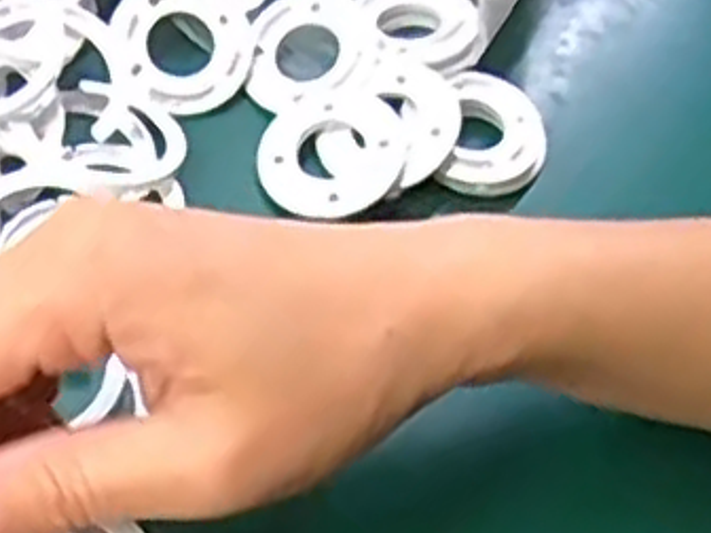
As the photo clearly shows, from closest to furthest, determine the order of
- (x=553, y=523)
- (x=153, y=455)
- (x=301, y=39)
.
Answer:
(x=153, y=455) → (x=553, y=523) → (x=301, y=39)

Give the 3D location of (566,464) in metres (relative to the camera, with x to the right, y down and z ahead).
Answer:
(0.056, 0.053, 0.329)

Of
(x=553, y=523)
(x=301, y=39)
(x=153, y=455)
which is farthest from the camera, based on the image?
(x=301, y=39)

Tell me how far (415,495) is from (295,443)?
9.3 centimetres

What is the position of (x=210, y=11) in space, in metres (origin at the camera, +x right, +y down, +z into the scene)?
(-0.047, -0.082, 0.394)

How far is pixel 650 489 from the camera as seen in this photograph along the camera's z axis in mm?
329

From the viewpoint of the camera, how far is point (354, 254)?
259 millimetres

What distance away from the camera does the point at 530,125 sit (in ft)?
1.288

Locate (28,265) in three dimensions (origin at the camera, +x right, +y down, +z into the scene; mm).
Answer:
(-62, 0, 232)

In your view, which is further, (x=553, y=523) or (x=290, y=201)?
(x=290, y=201)

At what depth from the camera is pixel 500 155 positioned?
382 mm

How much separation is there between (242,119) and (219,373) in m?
0.169

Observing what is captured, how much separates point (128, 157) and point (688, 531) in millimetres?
194

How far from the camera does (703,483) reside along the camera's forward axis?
0.328m

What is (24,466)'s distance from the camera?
0.233 m

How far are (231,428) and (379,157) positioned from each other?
0.156 metres

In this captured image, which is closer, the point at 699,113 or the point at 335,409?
the point at 335,409

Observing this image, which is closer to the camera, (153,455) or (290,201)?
(153,455)

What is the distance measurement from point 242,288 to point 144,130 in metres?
0.152

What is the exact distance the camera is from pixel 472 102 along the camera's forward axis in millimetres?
398

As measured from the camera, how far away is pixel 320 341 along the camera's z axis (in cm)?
24.1

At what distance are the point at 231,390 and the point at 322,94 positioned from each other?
174mm

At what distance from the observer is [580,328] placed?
27.1 centimetres
